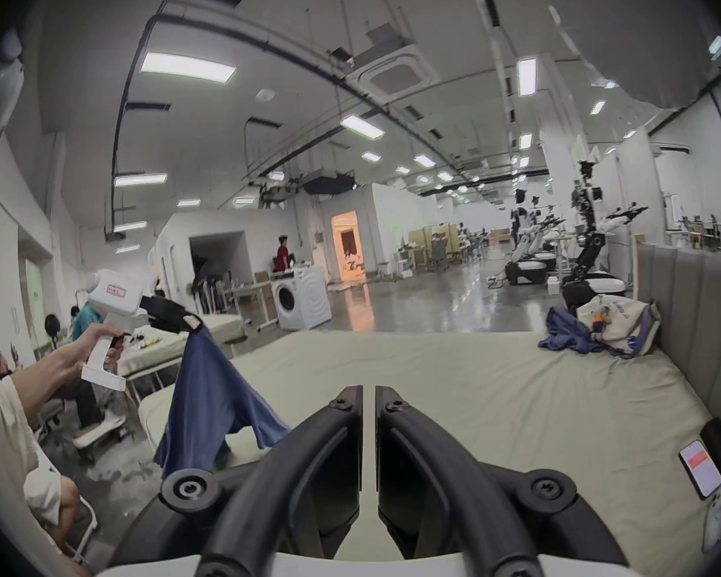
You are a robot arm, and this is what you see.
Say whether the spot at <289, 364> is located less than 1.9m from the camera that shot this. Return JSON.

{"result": true}

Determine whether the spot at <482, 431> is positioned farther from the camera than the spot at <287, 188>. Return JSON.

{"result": false}

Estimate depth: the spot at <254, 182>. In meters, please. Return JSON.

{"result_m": 7.02}

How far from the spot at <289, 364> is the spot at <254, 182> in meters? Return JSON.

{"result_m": 7.64}

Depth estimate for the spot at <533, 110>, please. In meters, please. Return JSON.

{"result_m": 4.15}

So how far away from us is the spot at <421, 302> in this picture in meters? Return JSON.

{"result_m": 3.89}

